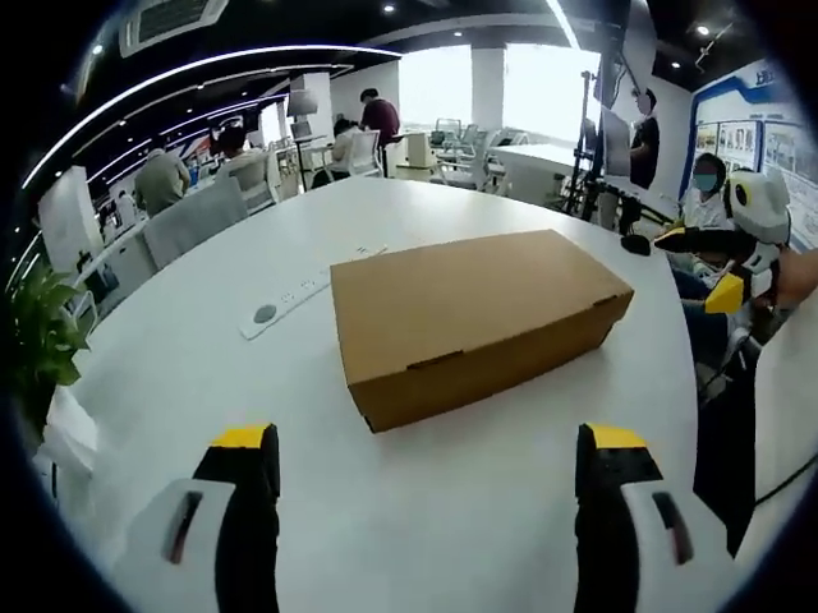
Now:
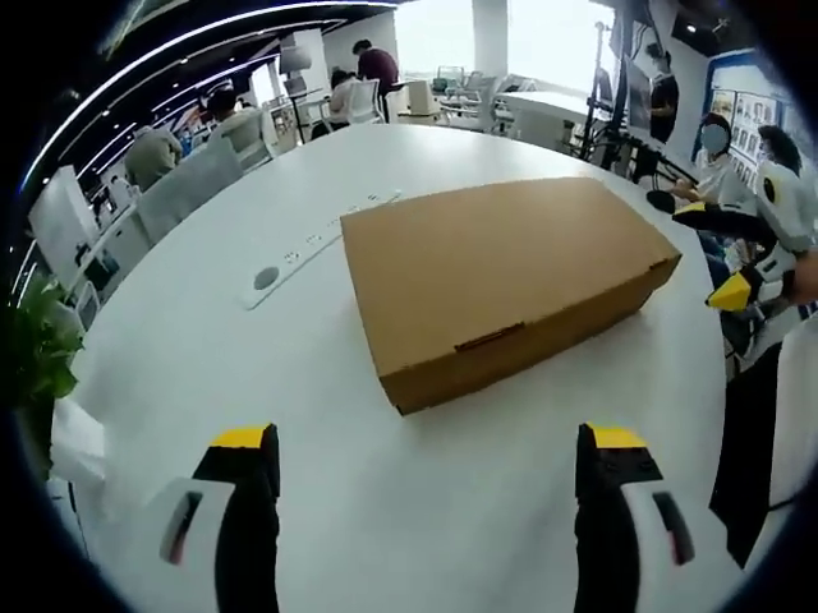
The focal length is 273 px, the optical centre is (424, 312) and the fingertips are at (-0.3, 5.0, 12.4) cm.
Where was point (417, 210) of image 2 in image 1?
[400, 259]
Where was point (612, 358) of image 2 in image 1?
[573, 387]
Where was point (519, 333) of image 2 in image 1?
[460, 359]
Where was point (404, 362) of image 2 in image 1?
[371, 374]
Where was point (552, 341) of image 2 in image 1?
[518, 367]
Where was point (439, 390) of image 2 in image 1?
[403, 408]
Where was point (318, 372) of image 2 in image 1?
[305, 395]
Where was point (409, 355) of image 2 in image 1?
[376, 370]
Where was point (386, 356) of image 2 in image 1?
[356, 370]
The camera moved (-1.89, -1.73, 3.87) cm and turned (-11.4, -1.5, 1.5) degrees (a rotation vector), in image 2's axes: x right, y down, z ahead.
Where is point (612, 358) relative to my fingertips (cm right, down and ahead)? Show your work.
Same point in image 1: (573, 387)
Lens distortion: too large to triangulate
Estimated depth ~ 22.1 cm
Right of the camera ~ 18.8 cm
Down from the camera ~ 4.5 cm
Offset = (right, down, depth) - fingertips = (18.8, 4.5, 22.1) - (-0.3, 5.0, 12.4) = (19.1, -0.5, 9.7) cm
Is that point where the fingertips would close? no
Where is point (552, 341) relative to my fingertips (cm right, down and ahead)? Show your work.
Same point in image 1: (518, 367)
Lens distortion: too large to triangulate
Estimated depth ~ 18.9 cm
Right of the camera ~ 9.7 cm
Down from the camera ~ 2.2 cm
Offset = (right, down, depth) - fingertips = (9.7, 2.2, 18.9) - (-0.3, 5.0, 12.4) = (10.0, -2.8, 6.5) cm
Is that point where the fingertips would close? no
